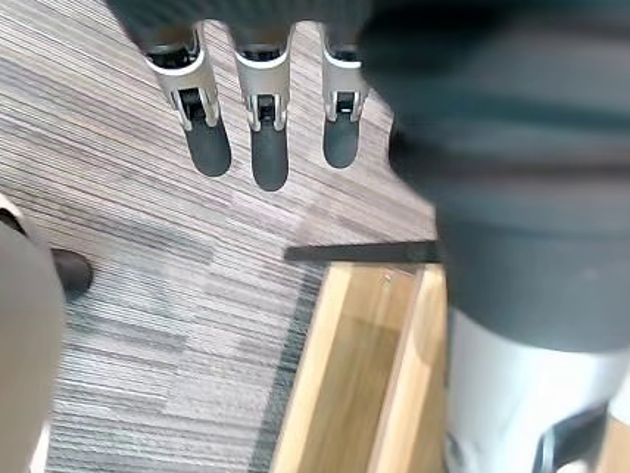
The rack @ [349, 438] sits 53.6cm from the camera.
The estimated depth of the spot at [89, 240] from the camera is 49.5cm.
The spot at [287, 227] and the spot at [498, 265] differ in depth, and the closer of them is the spot at [498, 265].
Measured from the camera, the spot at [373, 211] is 70.7cm away.
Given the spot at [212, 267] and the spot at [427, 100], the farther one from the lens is the spot at [212, 267].
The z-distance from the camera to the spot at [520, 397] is 6.9cm.
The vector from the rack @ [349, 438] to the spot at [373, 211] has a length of 33.5cm.
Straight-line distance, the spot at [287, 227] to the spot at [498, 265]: 56.9cm.
